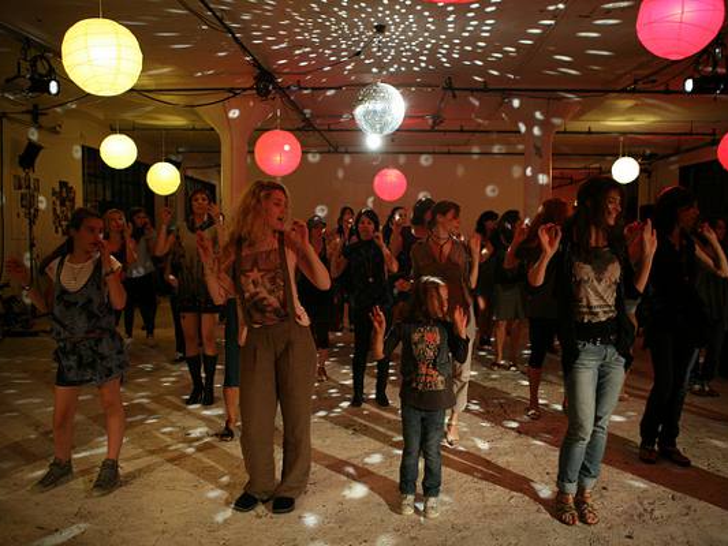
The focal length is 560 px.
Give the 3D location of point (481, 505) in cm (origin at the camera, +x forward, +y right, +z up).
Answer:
(273, 57, -113)

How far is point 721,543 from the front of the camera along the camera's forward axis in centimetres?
240

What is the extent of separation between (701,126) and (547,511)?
11.2 metres

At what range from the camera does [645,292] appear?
10.5 feet

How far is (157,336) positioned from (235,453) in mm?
4293

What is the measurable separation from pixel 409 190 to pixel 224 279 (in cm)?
1120

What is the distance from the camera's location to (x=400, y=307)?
2812 millimetres

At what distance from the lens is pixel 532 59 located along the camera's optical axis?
21.6 ft

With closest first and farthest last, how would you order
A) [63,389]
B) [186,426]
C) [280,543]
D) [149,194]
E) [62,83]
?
[280,543] → [63,389] → [186,426] → [62,83] → [149,194]

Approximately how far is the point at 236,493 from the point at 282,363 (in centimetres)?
78

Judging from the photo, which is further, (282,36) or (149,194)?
(149,194)

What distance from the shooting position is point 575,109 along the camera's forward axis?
8278 millimetres

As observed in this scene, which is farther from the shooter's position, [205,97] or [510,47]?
[205,97]

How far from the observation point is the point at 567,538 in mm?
2430

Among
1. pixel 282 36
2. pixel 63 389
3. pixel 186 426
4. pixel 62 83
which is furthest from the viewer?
pixel 62 83

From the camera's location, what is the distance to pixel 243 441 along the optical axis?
104 inches

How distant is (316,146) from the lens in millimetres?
13653

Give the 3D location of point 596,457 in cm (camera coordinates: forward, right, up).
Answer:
(255, 105, -84)

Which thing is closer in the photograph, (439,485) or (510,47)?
(439,485)

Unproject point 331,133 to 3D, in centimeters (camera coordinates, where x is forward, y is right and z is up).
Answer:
(1213, -70, 301)

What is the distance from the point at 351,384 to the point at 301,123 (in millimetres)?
7339

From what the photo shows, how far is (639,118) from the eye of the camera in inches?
405

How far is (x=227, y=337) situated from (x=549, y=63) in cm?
532
